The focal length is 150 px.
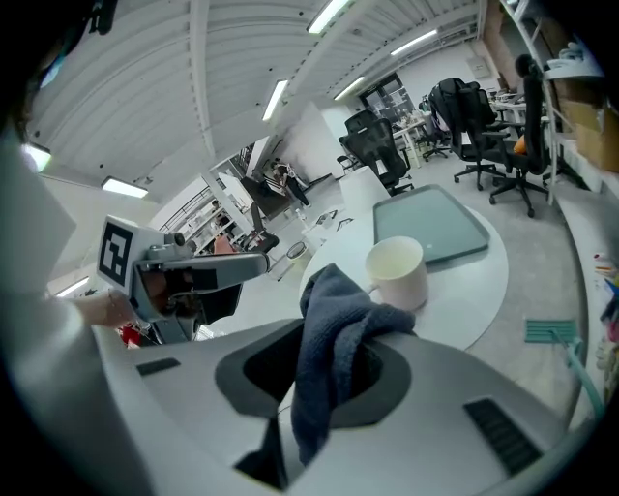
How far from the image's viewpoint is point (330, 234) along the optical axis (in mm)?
1067

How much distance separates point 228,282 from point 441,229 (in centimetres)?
39.6

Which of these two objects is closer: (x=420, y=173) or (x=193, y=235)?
(x=420, y=173)

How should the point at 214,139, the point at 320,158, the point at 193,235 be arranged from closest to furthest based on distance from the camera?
the point at 214,139
the point at 193,235
the point at 320,158

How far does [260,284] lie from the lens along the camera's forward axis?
2087 millimetres

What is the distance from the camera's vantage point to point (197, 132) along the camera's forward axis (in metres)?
1.816

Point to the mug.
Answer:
[397, 272]

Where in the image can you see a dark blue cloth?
(331, 341)

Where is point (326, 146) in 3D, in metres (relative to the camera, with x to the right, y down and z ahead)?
(0.362, -3.028, 3.959)

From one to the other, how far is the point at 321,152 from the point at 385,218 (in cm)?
471.5

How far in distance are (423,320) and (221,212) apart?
394.3 centimetres

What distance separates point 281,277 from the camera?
190.3 cm

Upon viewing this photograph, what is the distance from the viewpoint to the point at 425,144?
2.085 m

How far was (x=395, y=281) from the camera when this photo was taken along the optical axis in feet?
0.550

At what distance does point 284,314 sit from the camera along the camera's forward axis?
4.414 feet

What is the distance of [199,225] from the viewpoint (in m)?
2.763

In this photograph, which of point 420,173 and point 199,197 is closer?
point 420,173

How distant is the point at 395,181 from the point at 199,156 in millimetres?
3812

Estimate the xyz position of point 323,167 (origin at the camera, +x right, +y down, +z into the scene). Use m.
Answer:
(0.298, -2.616, 4.502)
